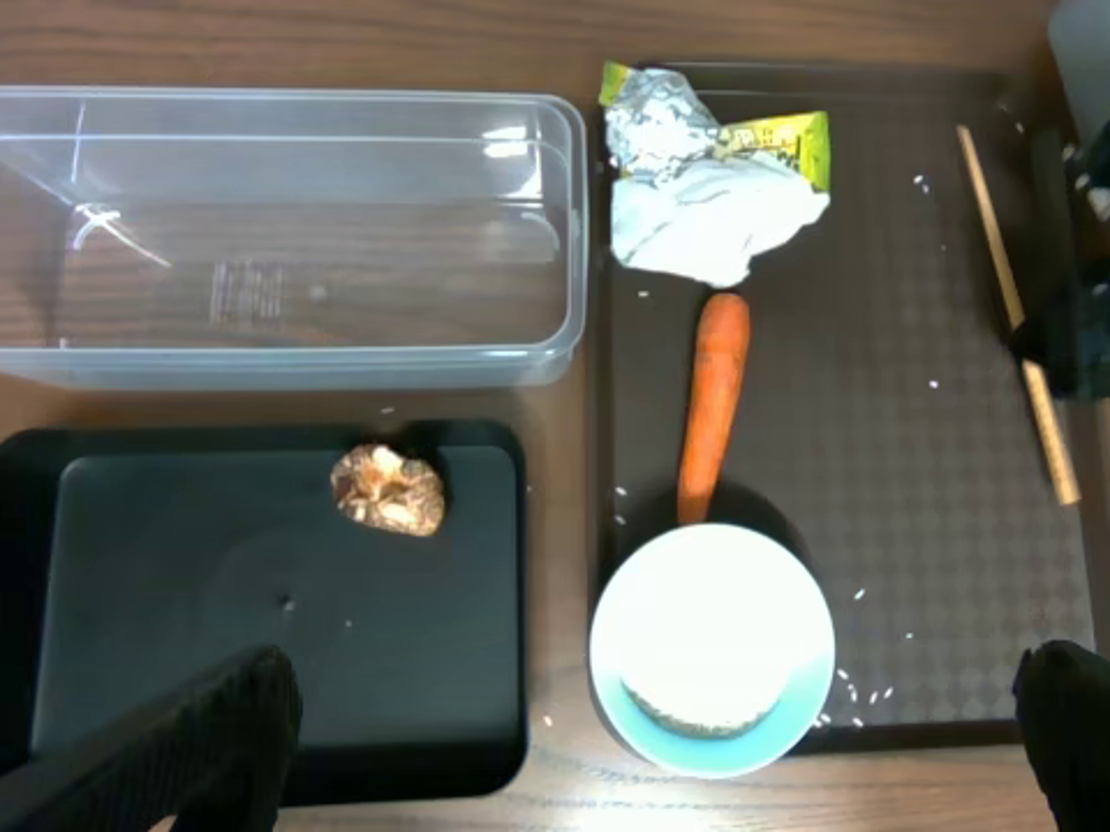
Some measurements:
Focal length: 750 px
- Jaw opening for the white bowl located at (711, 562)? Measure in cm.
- 12.0 cm
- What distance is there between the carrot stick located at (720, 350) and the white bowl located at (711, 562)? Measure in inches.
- 4.6 in
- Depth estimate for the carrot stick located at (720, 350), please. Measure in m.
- 0.415 m
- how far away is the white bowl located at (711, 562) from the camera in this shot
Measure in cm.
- 38.3 cm
